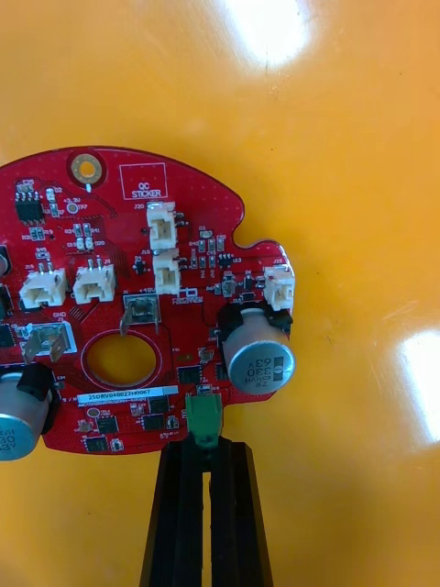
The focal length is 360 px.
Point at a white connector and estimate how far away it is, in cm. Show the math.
Location: (50, 288)
Edges: (19, 291), (66, 287)
Span in pixels = √((66 − 19)² + (291 − 287)²) = 47 px
Physical span ≈ 1.0 cm
Depth = focal length × physical span ÷ span in pixels = 360 × 1.0 ÷ 47 = 7.7 cm
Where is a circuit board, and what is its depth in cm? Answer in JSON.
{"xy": [164, 253], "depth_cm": 8.0}
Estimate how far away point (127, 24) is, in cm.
7.7
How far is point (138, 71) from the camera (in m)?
0.08
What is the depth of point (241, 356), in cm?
8.1
